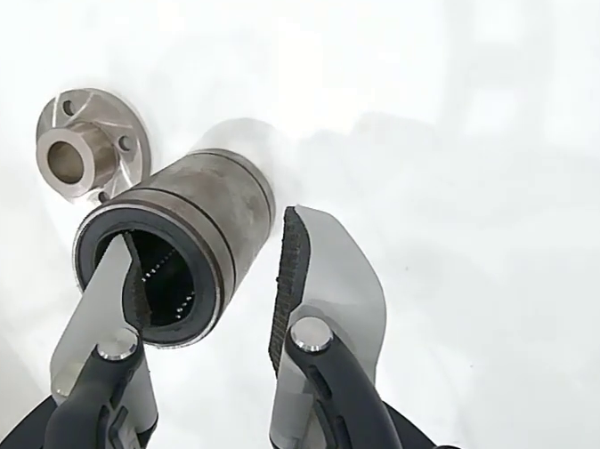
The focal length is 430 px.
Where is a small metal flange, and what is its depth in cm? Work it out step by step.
Position in the image: (91, 145)
Endpoints: (39, 169), (137, 118)
Apparent size = sqrt((137 - 39)^2 + (169 - 118)^2) = 110 px
Actual size ≈ 4.7 cm
Distance = focal length * actual size / apparent size = 430 * 4.7 / 110 = 18.4 cm
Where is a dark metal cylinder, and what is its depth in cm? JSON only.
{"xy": [198, 223], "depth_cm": 12.9}
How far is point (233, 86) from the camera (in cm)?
16.8
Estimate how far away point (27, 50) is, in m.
0.190
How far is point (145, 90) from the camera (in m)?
0.180
